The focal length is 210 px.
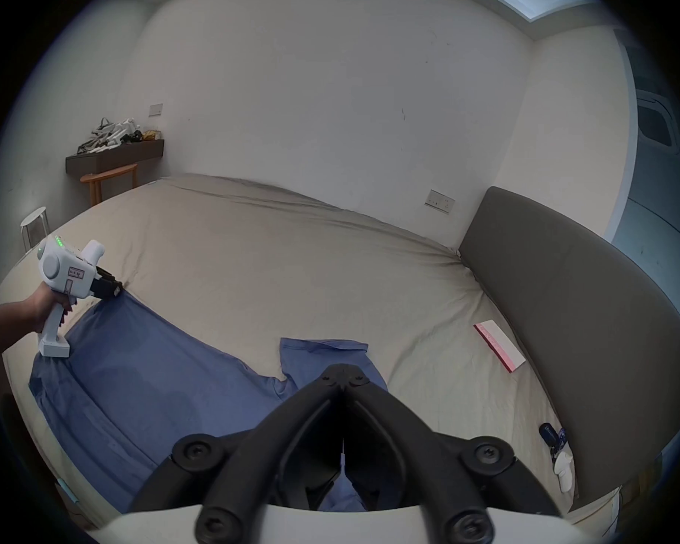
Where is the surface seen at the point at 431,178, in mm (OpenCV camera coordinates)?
(526, -549, 1072)

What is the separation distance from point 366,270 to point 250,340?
439 millimetres

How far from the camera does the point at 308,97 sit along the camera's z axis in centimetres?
89.8

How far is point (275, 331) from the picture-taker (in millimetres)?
392

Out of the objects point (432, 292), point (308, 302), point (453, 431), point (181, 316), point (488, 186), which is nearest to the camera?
point (453, 431)

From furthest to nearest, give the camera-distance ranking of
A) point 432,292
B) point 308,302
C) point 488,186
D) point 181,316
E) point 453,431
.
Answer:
point 488,186, point 432,292, point 308,302, point 181,316, point 453,431

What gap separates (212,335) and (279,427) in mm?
357

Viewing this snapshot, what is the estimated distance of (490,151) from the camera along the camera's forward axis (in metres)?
0.922

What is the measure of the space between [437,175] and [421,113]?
0.373 m

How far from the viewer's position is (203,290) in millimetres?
411

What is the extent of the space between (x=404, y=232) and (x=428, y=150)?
50.8 cm

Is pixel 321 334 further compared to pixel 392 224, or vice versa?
pixel 392 224

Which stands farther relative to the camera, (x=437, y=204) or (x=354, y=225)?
(x=437, y=204)

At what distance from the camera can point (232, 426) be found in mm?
220

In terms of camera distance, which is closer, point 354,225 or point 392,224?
point 354,225

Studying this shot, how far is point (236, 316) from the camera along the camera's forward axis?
0.389 meters

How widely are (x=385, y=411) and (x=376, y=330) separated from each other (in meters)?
0.420

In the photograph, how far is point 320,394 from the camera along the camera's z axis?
0.259 feet

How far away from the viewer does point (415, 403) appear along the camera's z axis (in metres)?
0.330

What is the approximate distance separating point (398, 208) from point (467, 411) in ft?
3.607

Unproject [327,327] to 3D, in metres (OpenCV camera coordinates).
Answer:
(-0.027, 0.119, 0.440)

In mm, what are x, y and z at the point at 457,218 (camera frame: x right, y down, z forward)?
(739, -345, 1170)

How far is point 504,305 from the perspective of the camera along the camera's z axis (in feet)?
2.356
